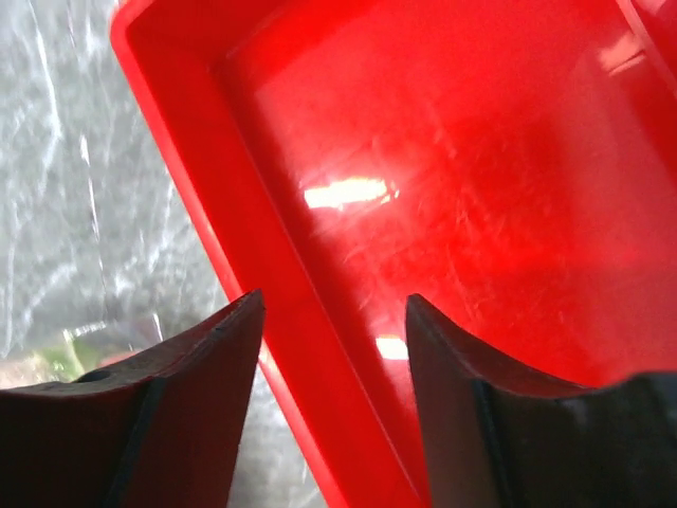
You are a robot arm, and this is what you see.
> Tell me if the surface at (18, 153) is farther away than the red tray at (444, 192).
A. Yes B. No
A
